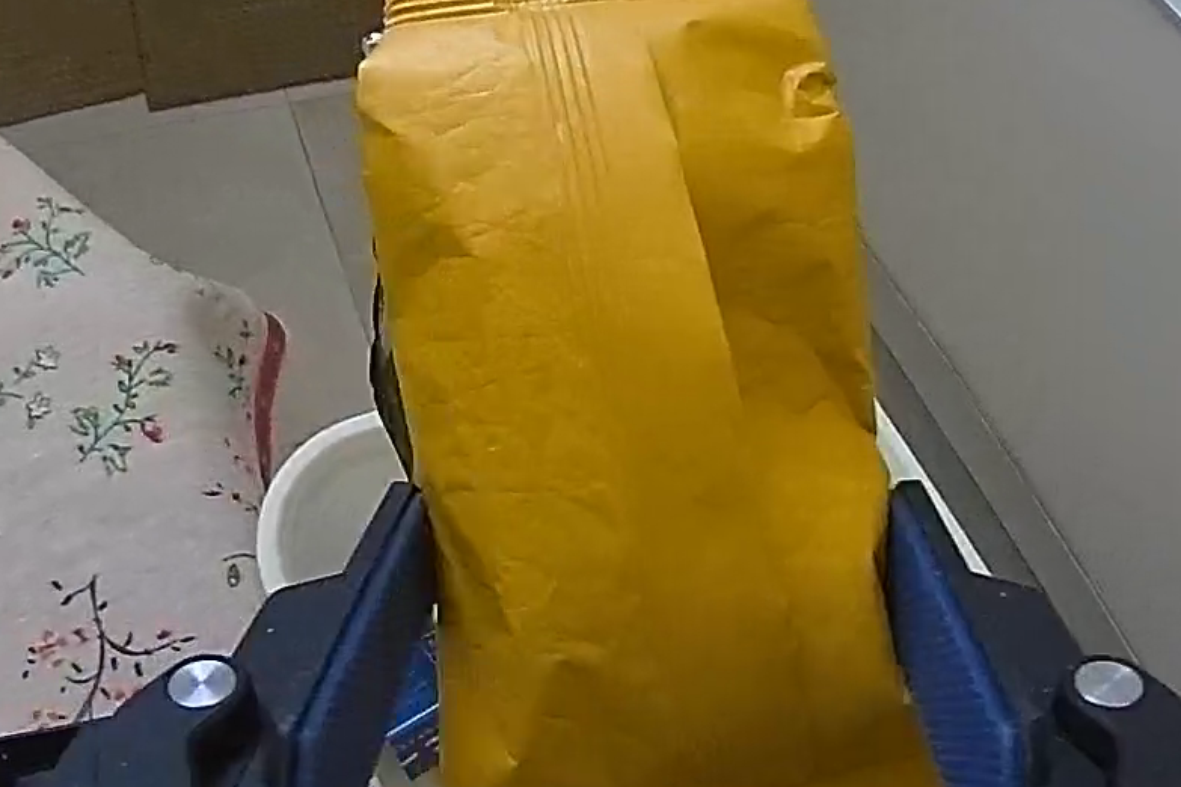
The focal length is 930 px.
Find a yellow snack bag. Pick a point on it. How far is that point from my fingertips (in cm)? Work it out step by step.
Where the fingertips would meet: pixel (660, 518), depth: about 13.1 cm
Yellow snack bag: pixel (607, 157), depth: about 10.9 cm
Ahead = object depth - fingertip depth = 10.9 - 13.1 = -2.2 cm
Right of the fingertips: about -0.6 cm
Down from the fingertips: about -4.9 cm
Distance = sqrt(ahead^2 + right^2 + down^2) = sqrt((-2.2)^2 + (-0.6)^2 + (-4.9)^2) = 5.4 cm
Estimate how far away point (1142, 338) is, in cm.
47.4
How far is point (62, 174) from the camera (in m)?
0.593
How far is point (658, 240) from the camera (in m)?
0.107
